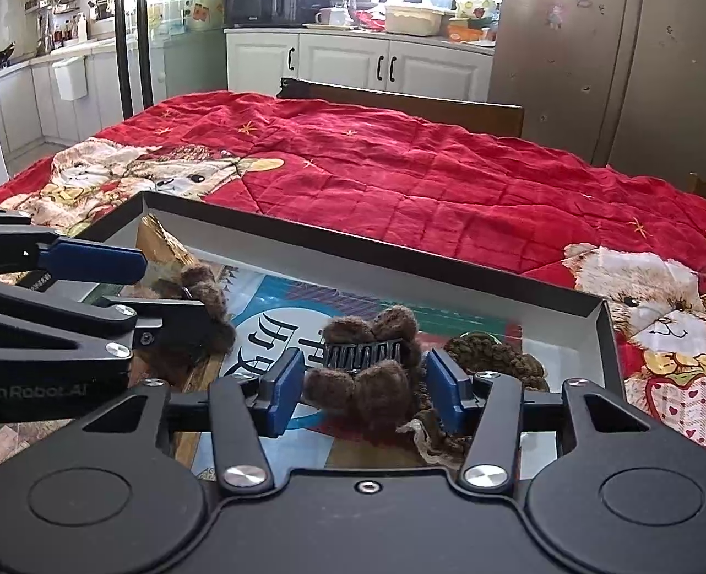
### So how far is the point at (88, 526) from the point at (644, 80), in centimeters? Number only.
144.5

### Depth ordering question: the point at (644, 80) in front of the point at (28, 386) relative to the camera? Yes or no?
no

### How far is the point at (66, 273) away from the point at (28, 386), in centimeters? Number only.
9.0

